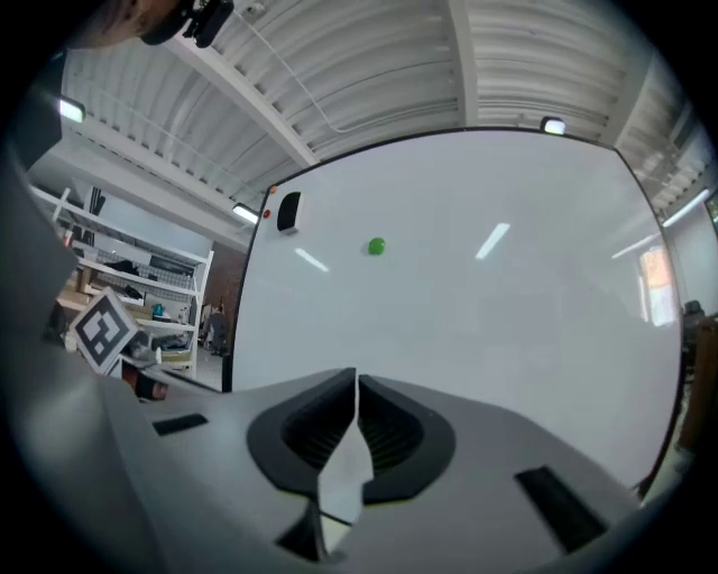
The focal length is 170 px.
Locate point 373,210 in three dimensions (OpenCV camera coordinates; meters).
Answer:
(0.032, -0.155, 0.334)

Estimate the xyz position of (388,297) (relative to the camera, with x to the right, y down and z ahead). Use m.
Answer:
(0.051, 0.021, 0.276)

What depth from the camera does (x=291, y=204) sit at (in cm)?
40.0

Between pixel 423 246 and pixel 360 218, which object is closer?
pixel 423 246

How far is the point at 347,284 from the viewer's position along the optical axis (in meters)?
0.312

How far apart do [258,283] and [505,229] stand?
558mm

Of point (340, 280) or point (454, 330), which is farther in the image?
point (340, 280)

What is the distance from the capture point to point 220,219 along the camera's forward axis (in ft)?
7.919

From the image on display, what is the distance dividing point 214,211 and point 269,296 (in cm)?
313.4

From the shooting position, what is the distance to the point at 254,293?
1.371 ft

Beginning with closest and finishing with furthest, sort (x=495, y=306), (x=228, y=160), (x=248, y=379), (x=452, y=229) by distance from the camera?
(x=495, y=306) → (x=452, y=229) → (x=248, y=379) → (x=228, y=160)

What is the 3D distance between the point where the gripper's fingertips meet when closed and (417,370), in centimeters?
17.3

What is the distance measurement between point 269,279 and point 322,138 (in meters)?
1.821

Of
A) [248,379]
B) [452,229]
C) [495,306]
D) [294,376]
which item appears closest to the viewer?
[495,306]

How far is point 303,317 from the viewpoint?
1.087ft

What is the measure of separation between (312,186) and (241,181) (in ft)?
7.721

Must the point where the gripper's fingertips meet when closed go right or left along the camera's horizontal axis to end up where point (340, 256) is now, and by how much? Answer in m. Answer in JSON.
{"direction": "left", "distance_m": 0.027}

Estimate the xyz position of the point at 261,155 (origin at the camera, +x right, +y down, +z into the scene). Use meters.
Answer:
(-1.106, -1.503, 1.529)

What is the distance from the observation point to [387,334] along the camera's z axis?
260 millimetres

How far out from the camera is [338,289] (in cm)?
31.6

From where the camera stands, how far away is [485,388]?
18.4cm

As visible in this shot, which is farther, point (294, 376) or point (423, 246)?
point (294, 376)

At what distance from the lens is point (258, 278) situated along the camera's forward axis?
16.72 inches

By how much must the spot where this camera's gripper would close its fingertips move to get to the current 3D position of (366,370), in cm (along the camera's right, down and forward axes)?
(2.1, 8.6, 15.1)

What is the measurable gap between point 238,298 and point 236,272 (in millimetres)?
5002

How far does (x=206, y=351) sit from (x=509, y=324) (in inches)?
261.45

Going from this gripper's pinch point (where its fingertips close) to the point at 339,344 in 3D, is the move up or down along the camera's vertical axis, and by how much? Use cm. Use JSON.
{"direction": "down", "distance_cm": 5.2}
